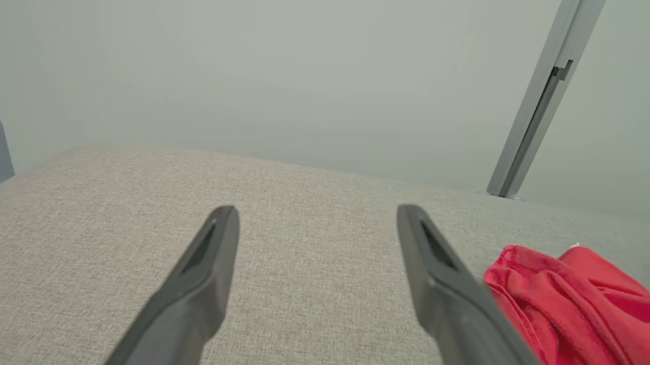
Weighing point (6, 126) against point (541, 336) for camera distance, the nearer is point (541, 336).
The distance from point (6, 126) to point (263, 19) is 0.507 m.
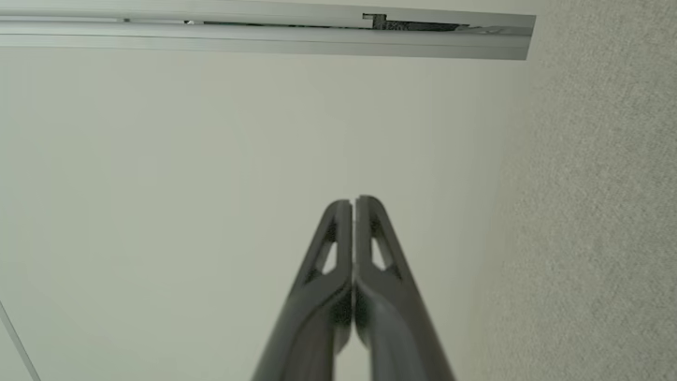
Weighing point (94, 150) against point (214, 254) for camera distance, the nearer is point (94, 150).
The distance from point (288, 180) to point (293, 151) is 0.049 m.
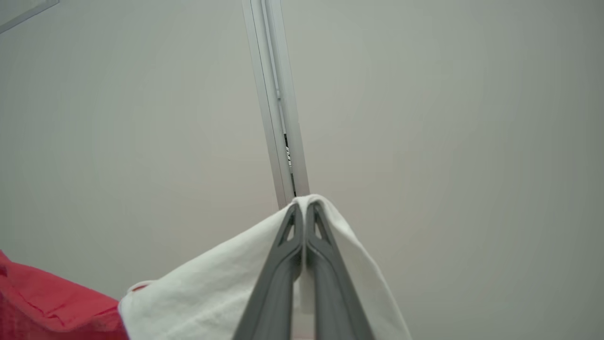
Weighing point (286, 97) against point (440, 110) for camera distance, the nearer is point (440, 110).
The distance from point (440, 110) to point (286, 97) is 0.291 m.
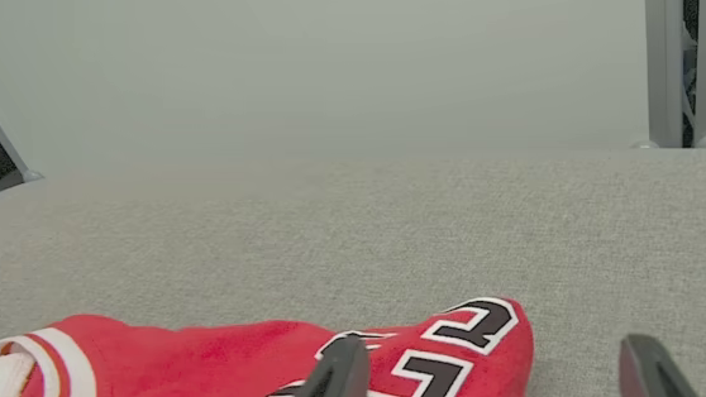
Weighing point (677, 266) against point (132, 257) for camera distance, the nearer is point (677, 266).
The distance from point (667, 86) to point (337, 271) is 0.441 m.
